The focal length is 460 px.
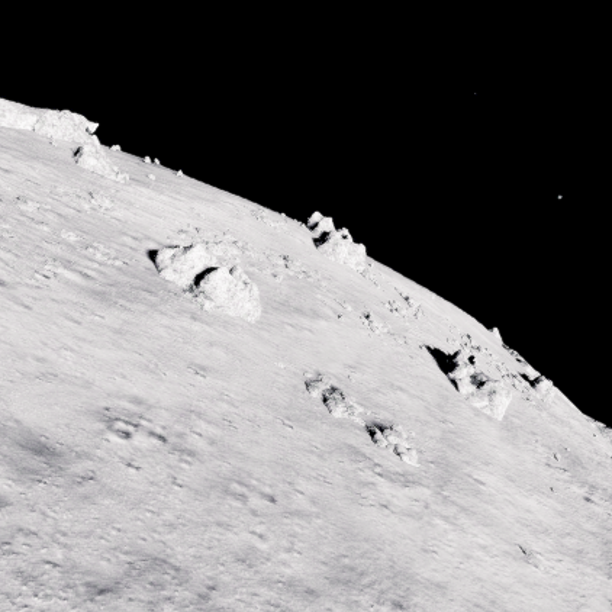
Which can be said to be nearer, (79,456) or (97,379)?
(79,456)

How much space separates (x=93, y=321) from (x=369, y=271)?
133 feet

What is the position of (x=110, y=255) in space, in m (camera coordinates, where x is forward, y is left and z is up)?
(26.39, 11.26, 2.93)

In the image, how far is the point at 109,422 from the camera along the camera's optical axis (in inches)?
572

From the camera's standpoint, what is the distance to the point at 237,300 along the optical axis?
27497mm

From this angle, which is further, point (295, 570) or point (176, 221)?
point (176, 221)

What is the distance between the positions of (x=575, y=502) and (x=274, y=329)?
23.0 m

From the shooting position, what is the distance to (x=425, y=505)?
68.8 feet

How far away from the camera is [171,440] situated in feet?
50.5

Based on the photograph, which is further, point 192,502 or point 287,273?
point 287,273

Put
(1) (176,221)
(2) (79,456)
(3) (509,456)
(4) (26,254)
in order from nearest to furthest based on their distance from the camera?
(2) (79,456) → (4) (26,254) → (3) (509,456) → (1) (176,221)

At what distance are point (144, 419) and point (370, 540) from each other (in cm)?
880

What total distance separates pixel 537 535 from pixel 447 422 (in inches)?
338

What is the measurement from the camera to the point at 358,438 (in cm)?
2295

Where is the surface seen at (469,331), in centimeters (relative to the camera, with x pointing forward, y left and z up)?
(6685, -2315, -346)

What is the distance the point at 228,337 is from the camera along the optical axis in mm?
24965

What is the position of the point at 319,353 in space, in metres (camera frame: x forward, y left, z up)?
(30.06, -0.85, -2.96)

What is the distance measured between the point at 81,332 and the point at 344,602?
13135 mm

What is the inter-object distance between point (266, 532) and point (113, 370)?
7.93m

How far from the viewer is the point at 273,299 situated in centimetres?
3389

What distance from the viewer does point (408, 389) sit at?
33.0m

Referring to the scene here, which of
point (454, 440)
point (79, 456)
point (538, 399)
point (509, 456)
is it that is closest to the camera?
point (79, 456)

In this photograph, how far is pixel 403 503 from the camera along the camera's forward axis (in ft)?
65.7
